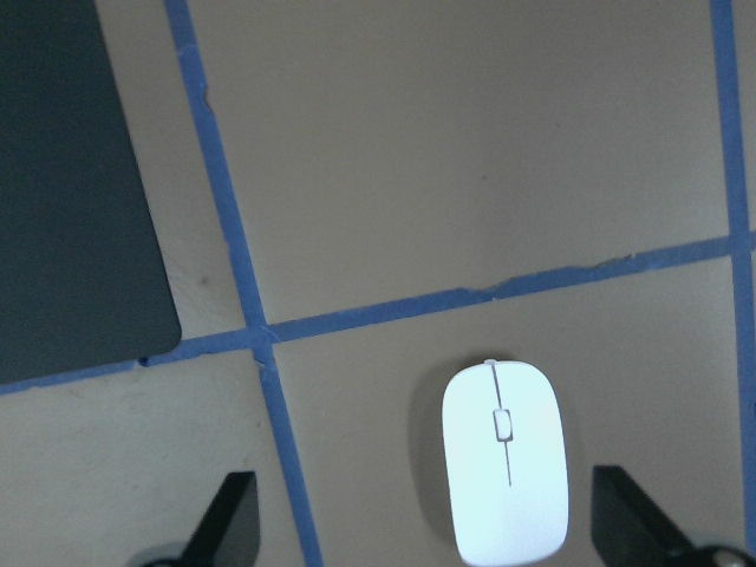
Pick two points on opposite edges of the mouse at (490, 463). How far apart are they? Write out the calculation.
Physical size ~ 5.7 cm
Opposite edges: (447, 468), (564, 455)
Size in the image = sqrt((564 - 447)**2 + (468 - 455)**2) = 118 px
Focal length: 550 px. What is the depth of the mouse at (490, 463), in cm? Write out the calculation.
Distance = focal length * physical size / size in the image = 550 * 5.7 / 118 = 26.6 cm
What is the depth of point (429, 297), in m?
0.269
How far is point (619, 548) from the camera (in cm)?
12.9
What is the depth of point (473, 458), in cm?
26.7
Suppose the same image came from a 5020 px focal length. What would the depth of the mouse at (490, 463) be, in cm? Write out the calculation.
Distance = focal length * physical size / size in the image = 5020 * 5.7 / 118 = 242.5 cm
